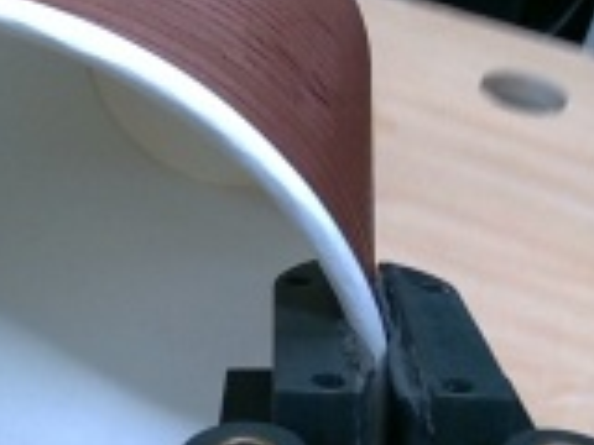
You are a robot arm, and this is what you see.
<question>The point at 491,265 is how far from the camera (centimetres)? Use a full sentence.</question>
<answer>From the viewpoint of this photo, the point at 491,265 is 33.2 cm away.</answer>
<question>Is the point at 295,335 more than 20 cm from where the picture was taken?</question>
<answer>no</answer>
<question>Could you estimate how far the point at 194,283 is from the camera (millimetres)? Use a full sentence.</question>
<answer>From the lens, the point at 194,283 is about 179 mm away.</answer>
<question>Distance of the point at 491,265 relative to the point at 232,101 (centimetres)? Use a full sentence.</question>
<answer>The distance of the point at 232,101 from the point at 491,265 is about 26.8 cm.</answer>
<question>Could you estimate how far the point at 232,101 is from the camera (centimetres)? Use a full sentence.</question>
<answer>The depth of the point at 232,101 is 7.9 cm.</answer>
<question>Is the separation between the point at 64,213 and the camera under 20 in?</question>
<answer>yes</answer>
